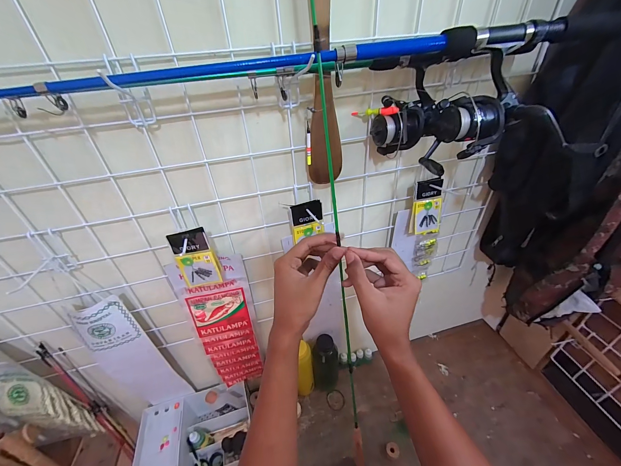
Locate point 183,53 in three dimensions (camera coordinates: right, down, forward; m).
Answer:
(-0.139, -0.196, 0.288)

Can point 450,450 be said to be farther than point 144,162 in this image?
No

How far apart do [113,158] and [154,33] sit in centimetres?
15.3

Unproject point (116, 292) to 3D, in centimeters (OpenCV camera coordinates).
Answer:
(-31.8, 9.8, 43.2)

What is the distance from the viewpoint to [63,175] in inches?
12.73

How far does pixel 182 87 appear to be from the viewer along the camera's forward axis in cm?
30.2

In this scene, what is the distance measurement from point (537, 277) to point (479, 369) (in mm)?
329

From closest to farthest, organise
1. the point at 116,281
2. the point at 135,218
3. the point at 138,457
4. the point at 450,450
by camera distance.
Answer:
the point at 450,450 → the point at 135,218 → the point at 116,281 → the point at 138,457

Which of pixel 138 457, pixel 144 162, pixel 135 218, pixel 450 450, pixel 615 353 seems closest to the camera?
pixel 450 450

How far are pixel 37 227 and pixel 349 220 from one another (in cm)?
45.4

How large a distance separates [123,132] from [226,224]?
17.5cm

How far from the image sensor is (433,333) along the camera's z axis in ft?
2.680

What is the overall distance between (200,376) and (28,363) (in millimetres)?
320

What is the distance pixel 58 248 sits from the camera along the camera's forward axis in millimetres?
367

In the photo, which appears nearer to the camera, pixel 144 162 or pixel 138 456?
pixel 144 162

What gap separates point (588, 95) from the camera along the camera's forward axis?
1.135ft

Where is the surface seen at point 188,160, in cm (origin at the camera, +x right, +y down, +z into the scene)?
(-16.2, -9.7, 35.0)

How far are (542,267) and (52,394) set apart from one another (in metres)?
0.947

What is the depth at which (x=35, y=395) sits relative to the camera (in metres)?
0.441

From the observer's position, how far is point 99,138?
1.031 feet

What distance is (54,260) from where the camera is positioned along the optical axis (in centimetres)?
36.0

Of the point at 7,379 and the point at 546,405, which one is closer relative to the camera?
the point at 7,379

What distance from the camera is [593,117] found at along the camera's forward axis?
34.2cm
